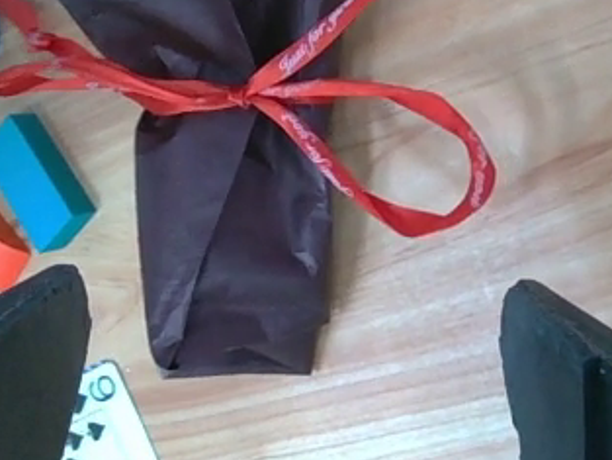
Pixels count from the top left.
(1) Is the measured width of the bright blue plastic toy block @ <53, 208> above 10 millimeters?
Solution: yes
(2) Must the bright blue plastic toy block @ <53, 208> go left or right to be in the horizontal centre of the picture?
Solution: right
